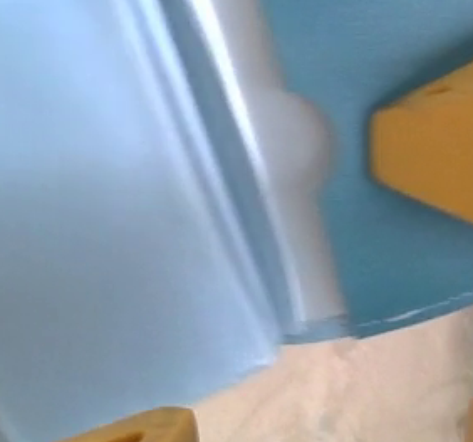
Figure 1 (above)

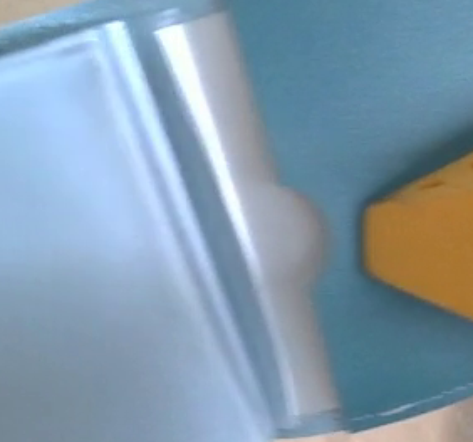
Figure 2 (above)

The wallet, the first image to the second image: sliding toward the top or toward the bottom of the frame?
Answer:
toward the bottom
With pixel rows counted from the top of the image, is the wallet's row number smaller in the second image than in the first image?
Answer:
no
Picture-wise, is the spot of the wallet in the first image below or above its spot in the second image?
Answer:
above
